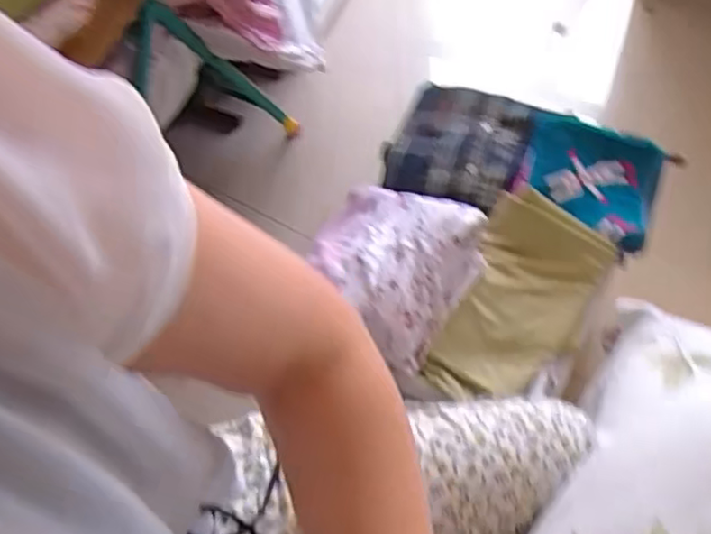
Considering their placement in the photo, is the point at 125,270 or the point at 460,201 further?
the point at 460,201

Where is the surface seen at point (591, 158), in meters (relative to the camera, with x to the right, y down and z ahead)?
(0.322, -0.148, 0.883)

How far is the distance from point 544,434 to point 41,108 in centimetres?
48.1

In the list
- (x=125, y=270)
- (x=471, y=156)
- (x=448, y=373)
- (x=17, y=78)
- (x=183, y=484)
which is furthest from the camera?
(x=471, y=156)

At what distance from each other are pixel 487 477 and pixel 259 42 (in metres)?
0.834

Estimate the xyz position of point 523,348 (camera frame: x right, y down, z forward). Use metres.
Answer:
(0.201, 0.098, 0.781)

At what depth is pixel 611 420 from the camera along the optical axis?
555mm

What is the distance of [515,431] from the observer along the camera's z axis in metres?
0.560

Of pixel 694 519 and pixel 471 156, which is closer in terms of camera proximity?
pixel 694 519

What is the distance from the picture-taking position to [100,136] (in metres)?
0.215

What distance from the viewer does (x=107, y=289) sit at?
8.64 inches

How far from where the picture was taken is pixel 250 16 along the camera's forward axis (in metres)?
1.094

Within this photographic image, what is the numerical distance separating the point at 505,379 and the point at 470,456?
0.825 feet

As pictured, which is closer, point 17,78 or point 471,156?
point 17,78

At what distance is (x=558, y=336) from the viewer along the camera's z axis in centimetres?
78.7

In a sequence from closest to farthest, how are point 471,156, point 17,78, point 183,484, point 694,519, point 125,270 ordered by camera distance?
point 17,78
point 125,270
point 183,484
point 694,519
point 471,156

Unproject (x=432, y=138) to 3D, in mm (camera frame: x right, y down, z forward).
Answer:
(111, -186, 952)

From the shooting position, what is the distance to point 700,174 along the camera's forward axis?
1.643 m

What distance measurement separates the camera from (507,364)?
2.548 ft

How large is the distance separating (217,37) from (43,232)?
0.942 meters

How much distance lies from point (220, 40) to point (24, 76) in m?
0.933

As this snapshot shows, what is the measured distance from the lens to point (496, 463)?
536 mm

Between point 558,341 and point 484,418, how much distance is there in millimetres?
253
